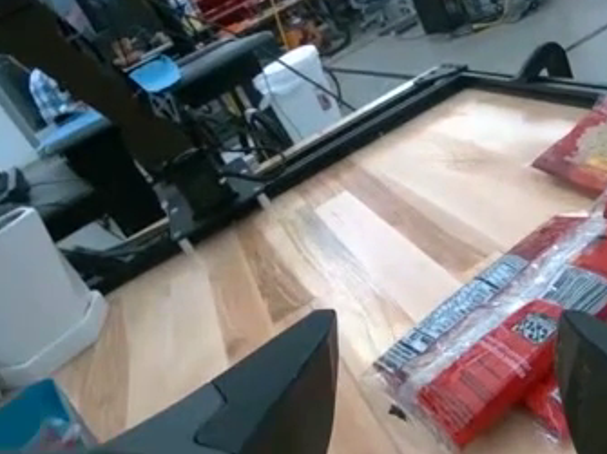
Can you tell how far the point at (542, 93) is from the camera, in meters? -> 0.608 meters
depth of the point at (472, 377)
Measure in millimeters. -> 267 millimeters
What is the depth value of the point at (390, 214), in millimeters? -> 534 millimeters
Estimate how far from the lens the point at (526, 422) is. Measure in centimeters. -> 26.1 centimeters
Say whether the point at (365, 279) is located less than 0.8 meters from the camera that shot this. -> Yes
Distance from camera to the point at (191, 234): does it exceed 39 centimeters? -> Yes
